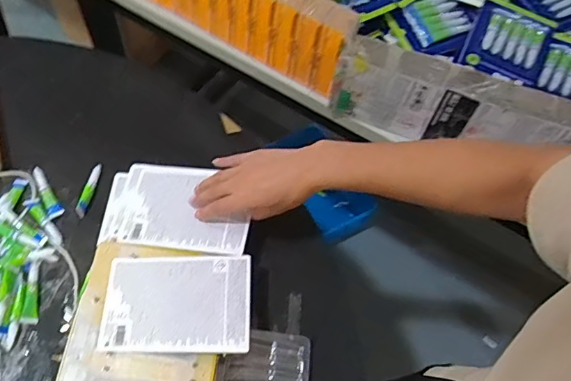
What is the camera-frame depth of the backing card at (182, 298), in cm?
54.8
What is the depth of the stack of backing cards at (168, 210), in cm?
61.7
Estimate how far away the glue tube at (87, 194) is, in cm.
66.0
